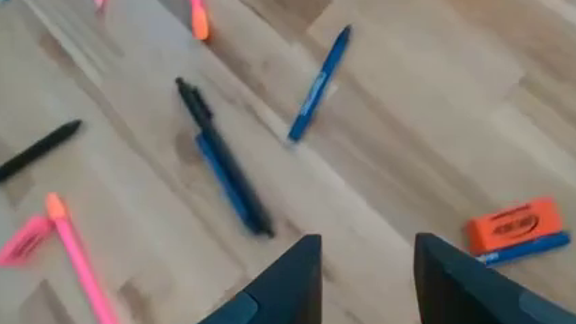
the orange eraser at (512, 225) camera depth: 9 in.
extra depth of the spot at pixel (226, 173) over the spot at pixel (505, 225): 3 in.
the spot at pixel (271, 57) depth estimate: 13 in.
